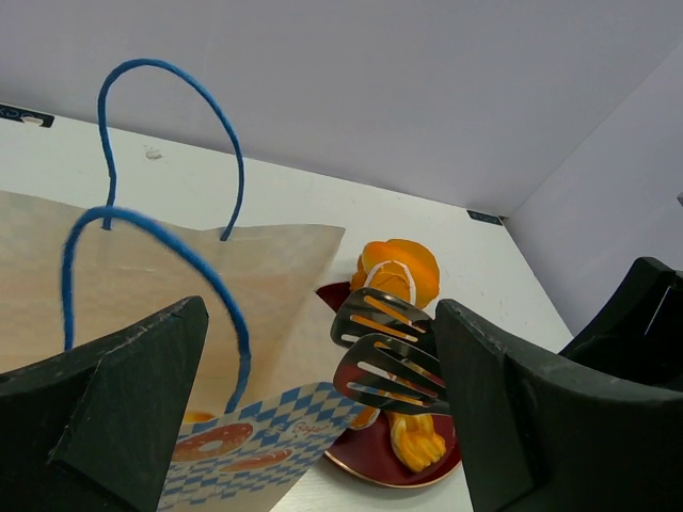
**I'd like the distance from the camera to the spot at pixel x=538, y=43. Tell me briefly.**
About 74.0 centimeters from the camera.

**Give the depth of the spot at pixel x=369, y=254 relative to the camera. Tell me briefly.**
About 56.0 centimeters.

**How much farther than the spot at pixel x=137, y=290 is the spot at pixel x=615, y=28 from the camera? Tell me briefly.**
Around 43.7 centimeters, I think.

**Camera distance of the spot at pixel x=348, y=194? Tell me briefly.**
About 86.2 centimeters from the camera.

